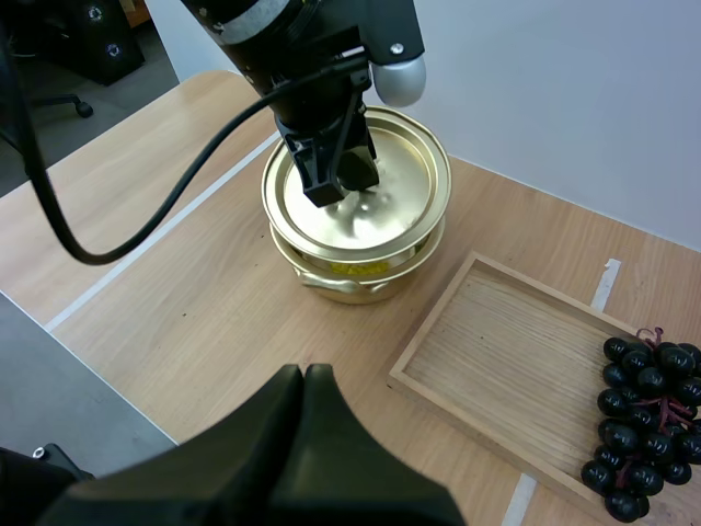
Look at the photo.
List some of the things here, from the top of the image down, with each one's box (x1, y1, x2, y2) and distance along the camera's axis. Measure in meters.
- gold metal pot: [271, 219, 445, 304]; 0.368 m
- wooden tray: [389, 253, 701, 526]; 0.374 m
- black grape bunch: [581, 328, 701, 523]; 0.296 m

